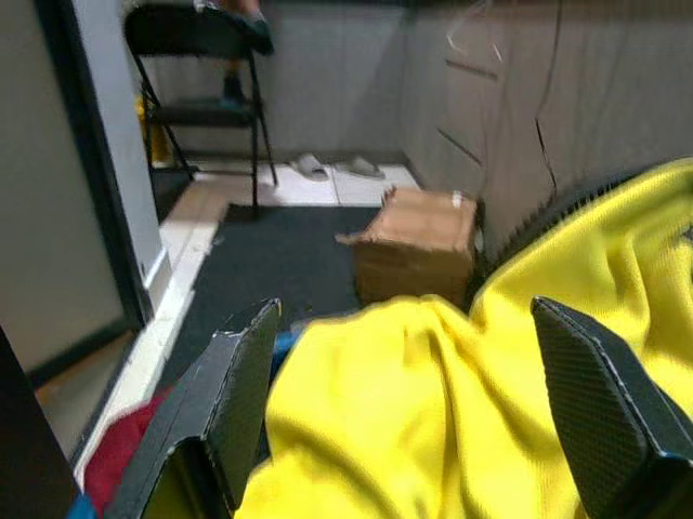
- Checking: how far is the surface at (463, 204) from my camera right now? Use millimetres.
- About 1324 millimetres
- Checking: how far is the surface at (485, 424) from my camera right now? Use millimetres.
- About 207 millimetres
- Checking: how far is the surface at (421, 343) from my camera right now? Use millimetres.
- About 284 millimetres
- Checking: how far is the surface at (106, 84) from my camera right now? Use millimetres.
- About 929 millimetres
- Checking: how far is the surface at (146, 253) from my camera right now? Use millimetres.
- About 1134 millimetres
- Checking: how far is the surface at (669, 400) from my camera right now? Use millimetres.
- About 73 millimetres
